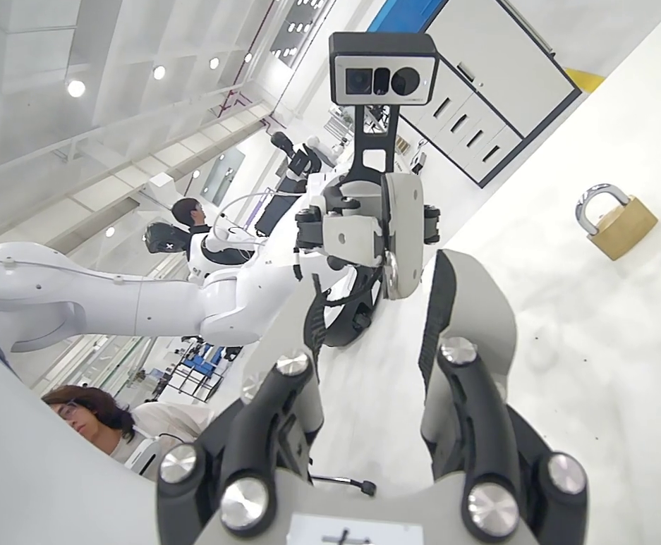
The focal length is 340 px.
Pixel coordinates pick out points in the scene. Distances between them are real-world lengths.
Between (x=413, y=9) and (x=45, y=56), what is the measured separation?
11.373 feet

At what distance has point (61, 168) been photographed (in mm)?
4131

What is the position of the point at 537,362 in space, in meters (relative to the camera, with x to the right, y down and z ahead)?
(0.180, 0.076, 0.270)

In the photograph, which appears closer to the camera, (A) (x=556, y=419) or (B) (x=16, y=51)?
(A) (x=556, y=419)

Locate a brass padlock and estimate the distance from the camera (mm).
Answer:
(620, 227), 240 mm

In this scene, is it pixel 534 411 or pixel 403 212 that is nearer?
pixel 403 212

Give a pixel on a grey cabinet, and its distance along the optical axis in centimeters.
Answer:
(498,106), 191.2 centimeters

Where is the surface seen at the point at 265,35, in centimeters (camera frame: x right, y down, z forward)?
(-107.7, -405.0, 572.1)

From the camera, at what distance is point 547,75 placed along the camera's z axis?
69.56 inches

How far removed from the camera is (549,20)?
2916 millimetres

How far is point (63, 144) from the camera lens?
385.0 centimetres

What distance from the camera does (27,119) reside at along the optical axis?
11.076 feet

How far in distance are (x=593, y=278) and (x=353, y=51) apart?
0.258 meters

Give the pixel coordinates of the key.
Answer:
[391,272]

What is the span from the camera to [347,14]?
5439mm

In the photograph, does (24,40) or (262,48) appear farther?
(262,48)

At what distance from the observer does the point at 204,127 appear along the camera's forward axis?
19.925 feet

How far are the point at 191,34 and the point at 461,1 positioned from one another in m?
4.372

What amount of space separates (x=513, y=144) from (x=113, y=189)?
16.504 feet

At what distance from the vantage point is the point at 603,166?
0.317 m
